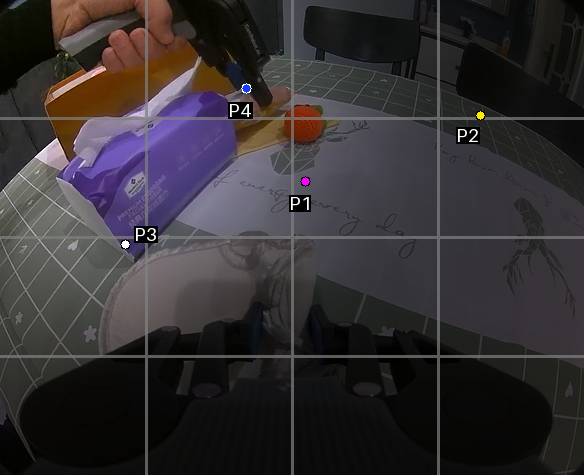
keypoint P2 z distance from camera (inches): 15.6
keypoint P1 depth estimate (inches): 10.6
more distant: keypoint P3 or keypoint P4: keypoint P4
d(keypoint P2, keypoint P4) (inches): 18.2
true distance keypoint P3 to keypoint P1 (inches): 7.1
